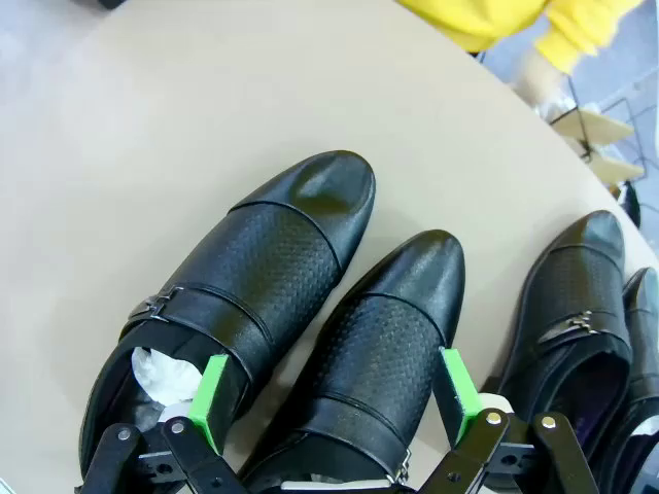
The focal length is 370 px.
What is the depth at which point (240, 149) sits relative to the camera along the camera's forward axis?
0.268 m

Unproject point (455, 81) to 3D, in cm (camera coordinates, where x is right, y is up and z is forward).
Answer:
(11.7, 16.1, 30.9)

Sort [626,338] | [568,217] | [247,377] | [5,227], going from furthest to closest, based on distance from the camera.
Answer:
1. [568,217]
2. [5,227]
3. [626,338]
4. [247,377]

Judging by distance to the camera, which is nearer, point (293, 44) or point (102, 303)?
point (102, 303)

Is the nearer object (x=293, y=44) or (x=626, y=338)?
(x=626, y=338)

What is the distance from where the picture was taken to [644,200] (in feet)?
4.692

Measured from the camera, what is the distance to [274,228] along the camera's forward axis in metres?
0.206

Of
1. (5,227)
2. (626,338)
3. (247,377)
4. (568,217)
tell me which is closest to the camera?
(247,377)

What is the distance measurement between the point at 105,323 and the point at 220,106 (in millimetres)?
186

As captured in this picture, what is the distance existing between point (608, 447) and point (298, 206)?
11.64 inches

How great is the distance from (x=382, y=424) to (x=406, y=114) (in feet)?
0.780

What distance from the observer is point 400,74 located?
0.984 feet

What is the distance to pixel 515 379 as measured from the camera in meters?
0.233

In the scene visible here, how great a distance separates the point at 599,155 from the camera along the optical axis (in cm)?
102.0

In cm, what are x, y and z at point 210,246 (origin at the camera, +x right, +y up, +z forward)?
(-6.6, 0.5, 20.0)

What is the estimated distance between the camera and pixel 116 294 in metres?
0.238

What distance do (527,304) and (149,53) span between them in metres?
0.381

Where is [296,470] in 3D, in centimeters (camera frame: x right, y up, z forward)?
(-1.6, -10.1, 15.6)

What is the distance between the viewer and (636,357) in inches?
9.46

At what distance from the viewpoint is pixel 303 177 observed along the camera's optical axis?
232 mm

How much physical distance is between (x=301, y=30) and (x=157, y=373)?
0.296m

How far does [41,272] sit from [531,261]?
0.403 metres

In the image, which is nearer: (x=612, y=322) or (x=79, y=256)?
(x=612, y=322)
